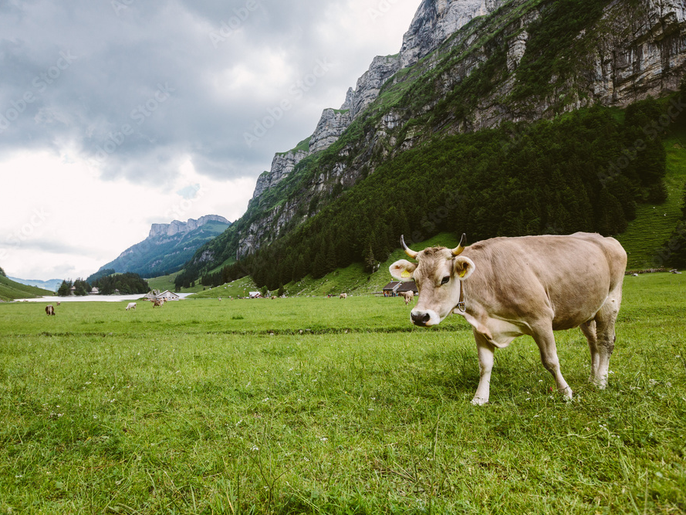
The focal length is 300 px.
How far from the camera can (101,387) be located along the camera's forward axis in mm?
6631

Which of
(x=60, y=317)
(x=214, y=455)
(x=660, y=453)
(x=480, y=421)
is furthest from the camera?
(x=60, y=317)

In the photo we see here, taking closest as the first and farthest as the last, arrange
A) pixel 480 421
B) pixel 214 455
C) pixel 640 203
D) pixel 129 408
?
pixel 214 455, pixel 480 421, pixel 129 408, pixel 640 203

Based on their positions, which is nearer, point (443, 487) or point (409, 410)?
point (443, 487)

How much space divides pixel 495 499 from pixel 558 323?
4190mm

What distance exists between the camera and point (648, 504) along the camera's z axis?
2421 millimetres

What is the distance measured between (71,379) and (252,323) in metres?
15.1

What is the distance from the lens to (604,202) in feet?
206

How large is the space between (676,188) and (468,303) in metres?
87.5

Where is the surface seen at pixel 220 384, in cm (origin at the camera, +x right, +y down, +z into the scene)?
(-280, 290, 677)

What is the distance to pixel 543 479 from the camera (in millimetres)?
2977

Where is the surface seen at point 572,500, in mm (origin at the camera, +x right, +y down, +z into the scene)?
(1924, 2053, 2618)

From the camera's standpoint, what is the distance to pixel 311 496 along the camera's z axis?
267cm

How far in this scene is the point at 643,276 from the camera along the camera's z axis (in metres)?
40.1

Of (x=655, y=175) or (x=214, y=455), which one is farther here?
(x=655, y=175)

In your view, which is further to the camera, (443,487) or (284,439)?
(284,439)

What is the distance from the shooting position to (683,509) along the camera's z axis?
2.35 metres

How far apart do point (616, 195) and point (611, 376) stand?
78.7 m

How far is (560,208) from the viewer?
65.3 meters

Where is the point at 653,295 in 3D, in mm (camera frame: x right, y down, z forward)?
(24032, 2986, 24352)

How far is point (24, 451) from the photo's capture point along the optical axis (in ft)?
13.2

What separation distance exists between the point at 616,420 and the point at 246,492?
173 inches

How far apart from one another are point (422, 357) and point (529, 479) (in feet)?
19.0
